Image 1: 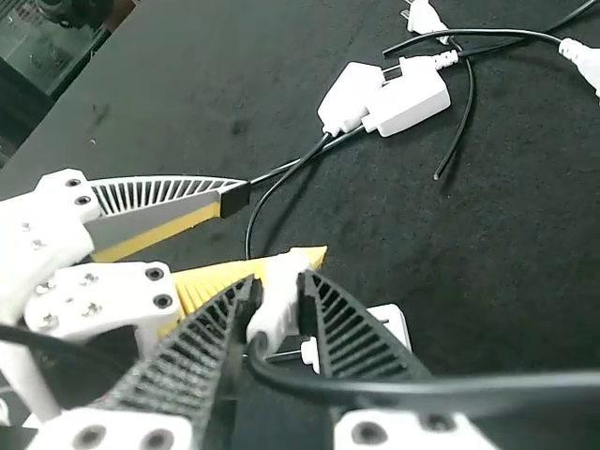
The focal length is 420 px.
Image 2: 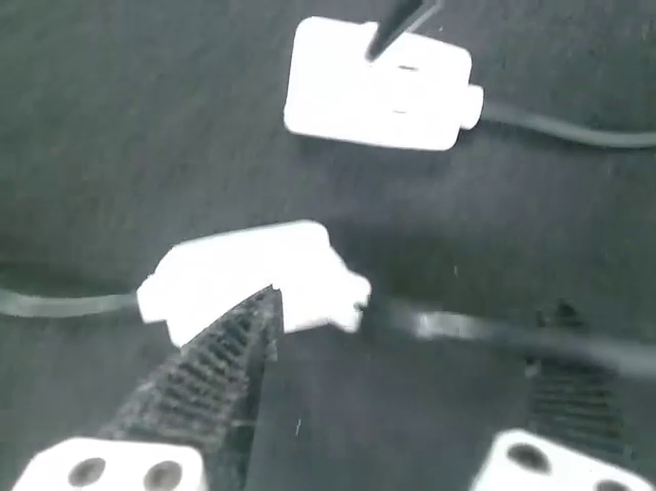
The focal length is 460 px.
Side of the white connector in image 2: left.
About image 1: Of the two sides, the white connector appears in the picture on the right.
